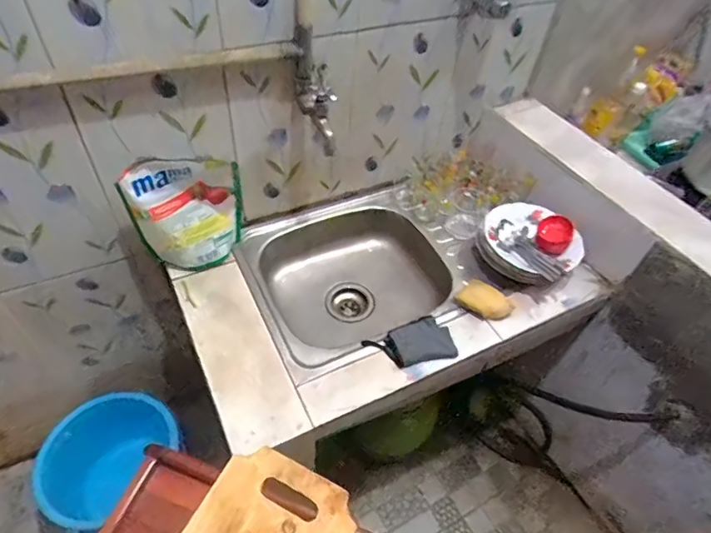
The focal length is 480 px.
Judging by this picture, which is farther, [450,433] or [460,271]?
[450,433]

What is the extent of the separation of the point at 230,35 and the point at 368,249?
1.840 feet

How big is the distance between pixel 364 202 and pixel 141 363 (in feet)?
2.29

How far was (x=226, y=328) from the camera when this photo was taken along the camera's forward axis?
0.89 m

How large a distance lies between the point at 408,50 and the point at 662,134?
1316mm

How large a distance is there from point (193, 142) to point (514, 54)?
2.372ft

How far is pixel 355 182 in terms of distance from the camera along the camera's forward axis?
111.5 centimetres

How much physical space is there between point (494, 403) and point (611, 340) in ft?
1.65

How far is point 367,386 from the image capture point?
0.86m

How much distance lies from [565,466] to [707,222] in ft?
2.72

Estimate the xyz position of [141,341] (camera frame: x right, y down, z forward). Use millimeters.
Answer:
(-527, 184, 1182)

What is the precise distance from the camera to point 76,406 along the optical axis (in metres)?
1.21

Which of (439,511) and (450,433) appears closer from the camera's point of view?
(439,511)

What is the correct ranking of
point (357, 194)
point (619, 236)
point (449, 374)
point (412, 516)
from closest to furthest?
point (449, 374)
point (619, 236)
point (357, 194)
point (412, 516)

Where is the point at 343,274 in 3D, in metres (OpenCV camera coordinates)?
(-0.029, 0.019, 1.133)

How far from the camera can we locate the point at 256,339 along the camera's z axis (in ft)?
2.89

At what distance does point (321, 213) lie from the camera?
1117 mm

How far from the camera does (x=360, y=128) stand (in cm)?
102.4

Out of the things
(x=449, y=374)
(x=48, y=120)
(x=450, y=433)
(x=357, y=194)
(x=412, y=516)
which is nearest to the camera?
(x=48, y=120)

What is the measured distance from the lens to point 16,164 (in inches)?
29.88

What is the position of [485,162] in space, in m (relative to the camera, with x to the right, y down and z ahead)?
(0.313, -0.249, 1.151)

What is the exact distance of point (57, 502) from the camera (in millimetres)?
1026

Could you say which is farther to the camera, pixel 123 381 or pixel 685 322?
pixel 123 381
